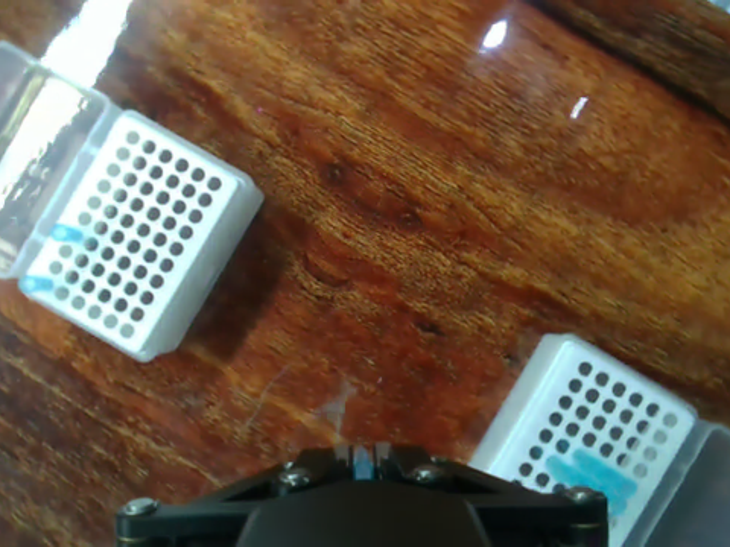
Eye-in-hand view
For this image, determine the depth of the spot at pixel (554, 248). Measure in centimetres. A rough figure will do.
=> Roughly 44 cm
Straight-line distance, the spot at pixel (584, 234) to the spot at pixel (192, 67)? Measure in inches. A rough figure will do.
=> Roughly 11 in
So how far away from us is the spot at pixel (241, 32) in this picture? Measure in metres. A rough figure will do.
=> Roughly 0.45 m
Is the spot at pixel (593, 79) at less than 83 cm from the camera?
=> Yes
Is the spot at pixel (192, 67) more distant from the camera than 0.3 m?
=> Yes
